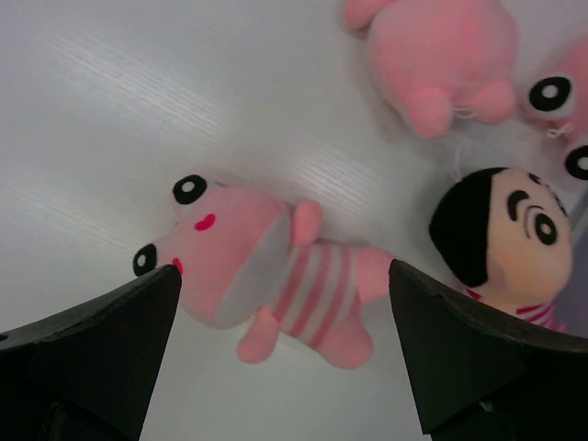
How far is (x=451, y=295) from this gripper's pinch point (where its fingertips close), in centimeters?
6.8

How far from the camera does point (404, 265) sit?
13.2 centimetres

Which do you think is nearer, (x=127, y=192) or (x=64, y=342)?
(x=64, y=342)

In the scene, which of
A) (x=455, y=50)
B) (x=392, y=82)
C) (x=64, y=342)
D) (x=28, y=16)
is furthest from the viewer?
(x=28, y=16)

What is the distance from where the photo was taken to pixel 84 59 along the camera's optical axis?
30.9 centimetres

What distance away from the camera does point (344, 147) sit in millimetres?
325

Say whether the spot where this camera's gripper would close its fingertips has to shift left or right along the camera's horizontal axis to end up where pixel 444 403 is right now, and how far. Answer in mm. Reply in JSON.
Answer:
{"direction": "right", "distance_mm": 44}

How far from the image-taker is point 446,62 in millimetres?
247

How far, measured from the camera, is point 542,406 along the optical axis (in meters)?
0.059

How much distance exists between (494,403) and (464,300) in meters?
0.032

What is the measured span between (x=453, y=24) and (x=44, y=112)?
336mm

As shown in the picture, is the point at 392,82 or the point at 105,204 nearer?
the point at 392,82

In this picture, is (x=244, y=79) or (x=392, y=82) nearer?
(x=392, y=82)

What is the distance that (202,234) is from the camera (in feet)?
0.853

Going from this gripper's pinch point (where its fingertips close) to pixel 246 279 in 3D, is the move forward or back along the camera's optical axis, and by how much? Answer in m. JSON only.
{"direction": "forward", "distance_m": 0.107}

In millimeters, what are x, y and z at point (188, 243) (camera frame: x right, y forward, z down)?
(-78, 263, 14)

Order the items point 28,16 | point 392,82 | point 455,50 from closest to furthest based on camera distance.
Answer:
point 455,50
point 392,82
point 28,16

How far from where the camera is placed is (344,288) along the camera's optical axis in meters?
0.282

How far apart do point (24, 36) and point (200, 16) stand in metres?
0.151

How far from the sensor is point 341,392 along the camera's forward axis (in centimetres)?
35.8

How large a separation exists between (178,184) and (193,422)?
0.238 metres

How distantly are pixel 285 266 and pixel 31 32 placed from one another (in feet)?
0.963

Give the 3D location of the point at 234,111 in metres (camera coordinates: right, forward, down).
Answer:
(-0.054, 0.318, -0.098)

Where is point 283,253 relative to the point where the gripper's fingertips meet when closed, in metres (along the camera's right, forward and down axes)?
(-0.004, 0.121, 0.003)

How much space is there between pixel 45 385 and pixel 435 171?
1.061 ft

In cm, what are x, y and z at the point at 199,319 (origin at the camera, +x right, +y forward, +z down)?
(-7.4, 27.8, 7.4)

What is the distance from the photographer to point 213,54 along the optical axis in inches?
12.26
